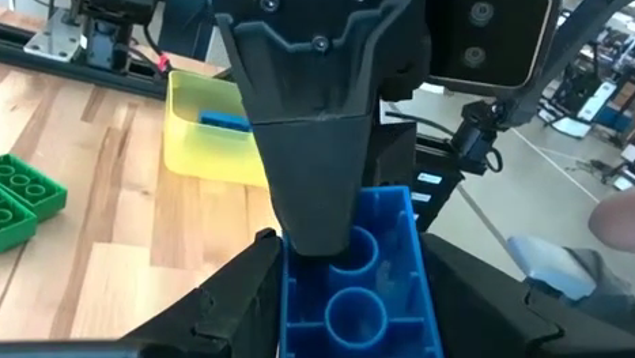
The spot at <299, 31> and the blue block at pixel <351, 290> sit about 0.069 m from each other.
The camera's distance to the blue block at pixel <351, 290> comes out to 0.095 m.
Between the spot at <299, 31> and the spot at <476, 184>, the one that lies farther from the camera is the spot at <476, 184>.
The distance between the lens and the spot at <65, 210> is 0.362 m.
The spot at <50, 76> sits 0.524 m from the camera.
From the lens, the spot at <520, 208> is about 2.873 m away.
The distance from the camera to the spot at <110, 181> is 0.412 m.
